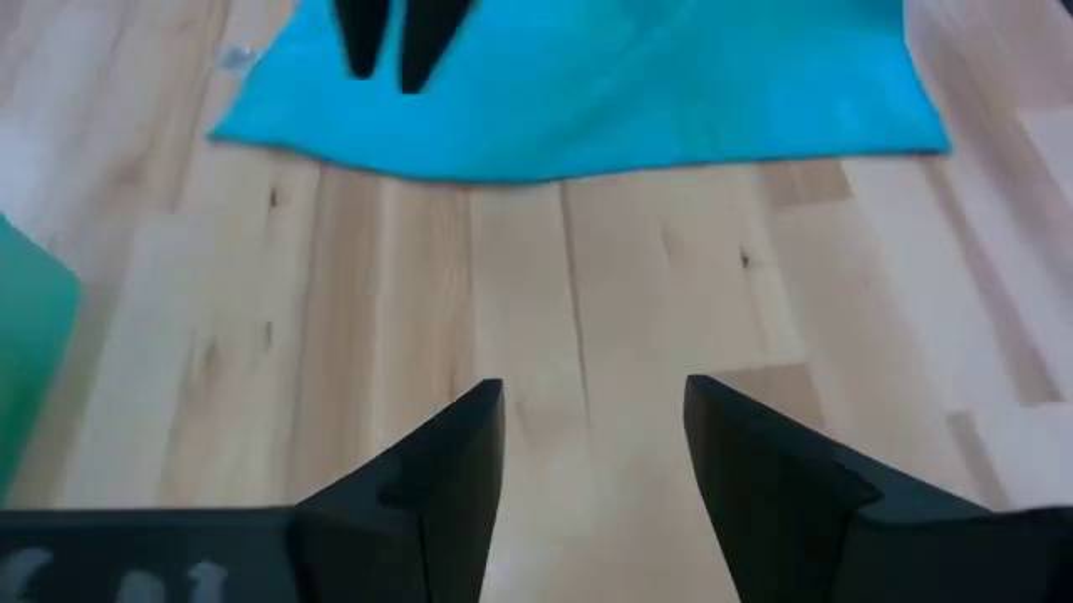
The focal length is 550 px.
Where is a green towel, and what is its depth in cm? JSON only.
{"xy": [39, 285], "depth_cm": 24.7}
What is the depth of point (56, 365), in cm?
24.6
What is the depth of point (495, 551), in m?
0.195
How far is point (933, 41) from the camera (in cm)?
28.4
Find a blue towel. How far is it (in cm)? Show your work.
Location: (582, 86)
Endpoints: (242, 91), (922, 91)
Size in the image = 922 - 242 = 680 px
Physical size ≈ 36.9 cm
Distance from the camera = focal length × physical size / size in the image = 550 × 36.9 / 680 = 29.8 cm
